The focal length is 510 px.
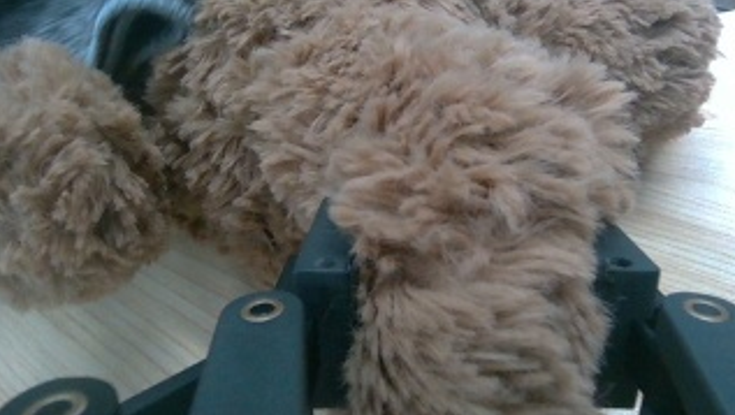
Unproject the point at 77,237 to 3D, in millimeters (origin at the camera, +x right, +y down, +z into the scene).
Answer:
(-78, 8, 143)

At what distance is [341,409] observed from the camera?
0.07 m

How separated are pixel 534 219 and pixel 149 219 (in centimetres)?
12.1

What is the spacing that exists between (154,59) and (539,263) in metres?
0.14

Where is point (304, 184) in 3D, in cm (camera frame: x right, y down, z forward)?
(-1.2, -0.4, 9.6)

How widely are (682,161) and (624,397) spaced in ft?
0.53

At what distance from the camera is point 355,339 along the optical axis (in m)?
0.07

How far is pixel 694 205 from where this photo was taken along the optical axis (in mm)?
181

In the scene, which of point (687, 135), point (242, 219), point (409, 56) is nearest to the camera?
point (409, 56)

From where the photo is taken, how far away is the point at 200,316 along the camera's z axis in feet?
0.66

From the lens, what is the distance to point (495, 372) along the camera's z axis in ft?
0.21

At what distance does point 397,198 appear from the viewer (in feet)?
0.24

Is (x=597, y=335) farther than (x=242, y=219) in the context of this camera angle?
No

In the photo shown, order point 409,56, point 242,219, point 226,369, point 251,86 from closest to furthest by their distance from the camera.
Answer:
1. point 226,369
2. point 409,56
3. point 251,86
4. point 242,219

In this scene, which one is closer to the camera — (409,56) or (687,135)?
(409,56)

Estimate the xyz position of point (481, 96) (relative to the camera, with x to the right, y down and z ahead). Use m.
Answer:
(0.018, -0.018, 0.079)

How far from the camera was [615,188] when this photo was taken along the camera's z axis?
2.93 inches

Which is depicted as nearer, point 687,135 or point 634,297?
point 634,297

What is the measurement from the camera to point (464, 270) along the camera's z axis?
6.9 cm

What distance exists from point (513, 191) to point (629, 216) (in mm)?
140

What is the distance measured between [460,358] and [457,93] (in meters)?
0.04

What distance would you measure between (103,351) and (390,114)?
17.0 centimetres

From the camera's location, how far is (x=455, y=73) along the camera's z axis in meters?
0.08
